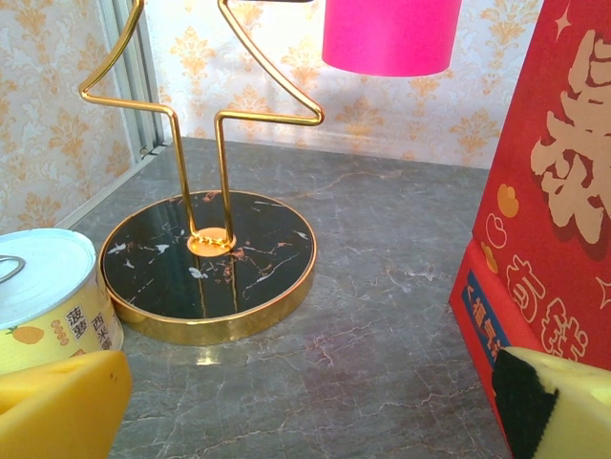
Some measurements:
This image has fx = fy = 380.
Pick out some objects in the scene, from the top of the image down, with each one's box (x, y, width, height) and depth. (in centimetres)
1. gold metal table lamp: [79, 0, 245, 345], 25.6 cm
2. red gift box: [451, 0, 160, 407], 17.0 cm
3. yellow tin can: [0, 229, 123, 145], 17.0 cm

